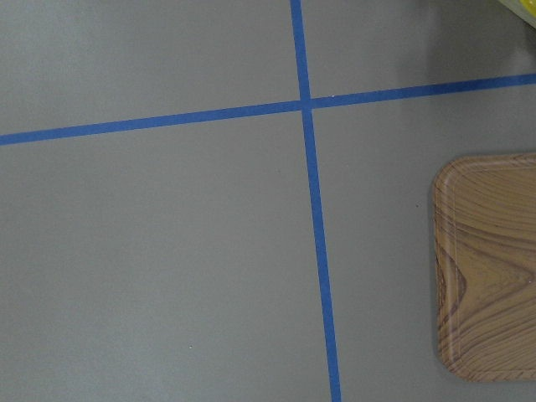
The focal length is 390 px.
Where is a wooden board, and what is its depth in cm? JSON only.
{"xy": [484, 194], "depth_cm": 37.2}
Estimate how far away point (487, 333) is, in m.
0.378
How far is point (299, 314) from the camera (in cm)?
40.0
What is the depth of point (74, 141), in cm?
40.4
